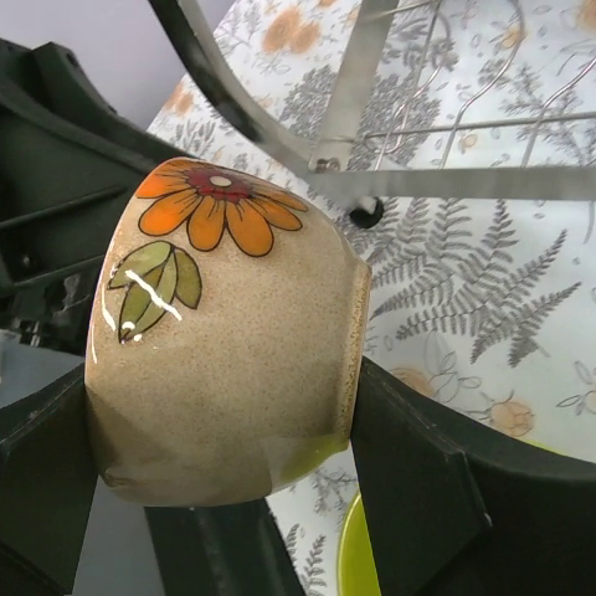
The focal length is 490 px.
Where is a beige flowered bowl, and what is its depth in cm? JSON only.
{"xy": [231, 304], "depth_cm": 11.6}
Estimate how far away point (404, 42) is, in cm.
34.4
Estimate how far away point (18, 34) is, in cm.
52.2
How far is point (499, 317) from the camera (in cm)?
24.8
